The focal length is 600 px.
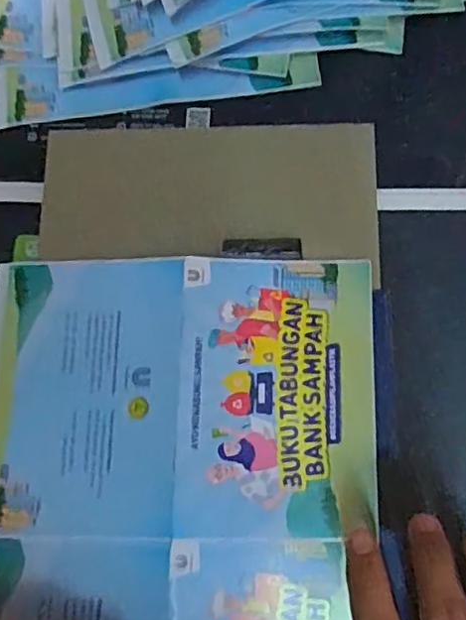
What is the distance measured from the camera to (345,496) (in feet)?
1.015

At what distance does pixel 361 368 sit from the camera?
32.6cm

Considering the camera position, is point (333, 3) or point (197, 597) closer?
point (197, 597)

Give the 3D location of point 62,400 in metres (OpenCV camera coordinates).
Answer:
(-0.093, 0.050, 0.341)

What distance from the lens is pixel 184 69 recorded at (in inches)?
16.08

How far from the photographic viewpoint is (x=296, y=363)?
331mm

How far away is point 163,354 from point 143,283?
1.70 inches

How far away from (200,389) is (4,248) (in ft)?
0.569

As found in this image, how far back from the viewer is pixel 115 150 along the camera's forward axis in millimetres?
390

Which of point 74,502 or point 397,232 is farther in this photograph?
point 397,232

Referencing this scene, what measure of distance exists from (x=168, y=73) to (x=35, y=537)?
0.297m

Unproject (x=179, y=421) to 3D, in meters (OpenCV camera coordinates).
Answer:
(-0.028, 0.060, 0.324)

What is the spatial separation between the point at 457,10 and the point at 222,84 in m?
0.169

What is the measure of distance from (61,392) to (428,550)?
0.210 m

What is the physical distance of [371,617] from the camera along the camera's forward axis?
0.738 feet

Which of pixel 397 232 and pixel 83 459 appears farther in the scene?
pixel 397 232

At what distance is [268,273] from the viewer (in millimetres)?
345

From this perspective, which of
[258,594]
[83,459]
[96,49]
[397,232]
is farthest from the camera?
[96,49]

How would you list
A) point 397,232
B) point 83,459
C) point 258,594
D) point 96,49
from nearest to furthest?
point 258,594, point 83,459, point 397,232, point 96,49

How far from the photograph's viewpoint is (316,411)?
1.061 feet

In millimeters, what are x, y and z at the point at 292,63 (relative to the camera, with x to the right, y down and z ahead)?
(41, -164, 404)

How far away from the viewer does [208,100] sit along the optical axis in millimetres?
409

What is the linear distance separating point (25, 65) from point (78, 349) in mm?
216
